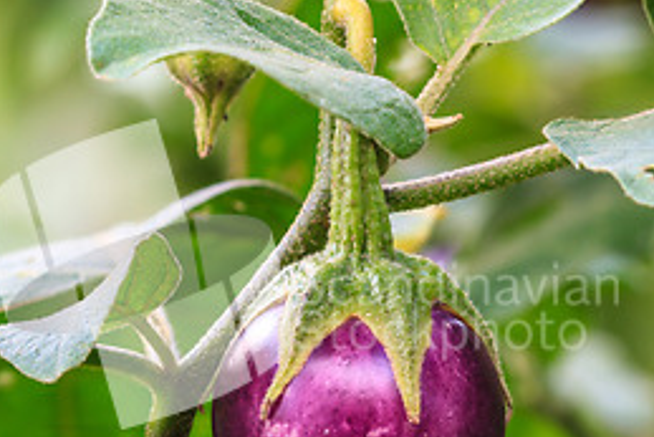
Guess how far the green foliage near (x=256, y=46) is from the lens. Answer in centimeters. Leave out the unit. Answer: 38.0
